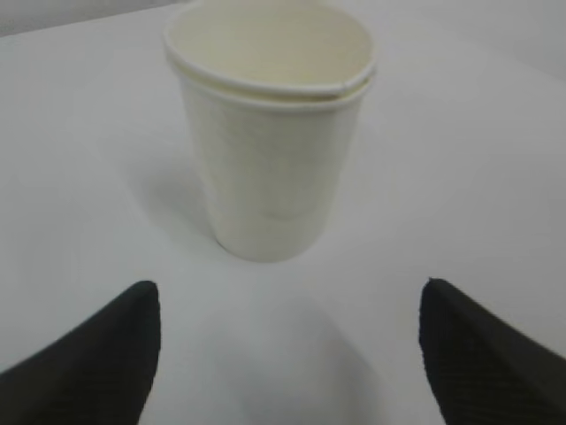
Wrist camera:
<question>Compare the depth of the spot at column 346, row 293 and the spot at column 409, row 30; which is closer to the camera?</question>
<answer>The spot at column 346, row 293 is nearer.</answer>
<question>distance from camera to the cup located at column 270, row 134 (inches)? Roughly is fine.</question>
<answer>5 inches, roughly.</answer>
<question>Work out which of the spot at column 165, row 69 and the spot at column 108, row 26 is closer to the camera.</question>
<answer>The spot at column 165, row 69 is nearer.</answer>
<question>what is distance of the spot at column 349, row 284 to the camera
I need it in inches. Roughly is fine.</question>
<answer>Approximately 7 inches.</answer>
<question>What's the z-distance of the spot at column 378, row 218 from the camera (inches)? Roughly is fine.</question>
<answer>Around 8 inches.</answer>
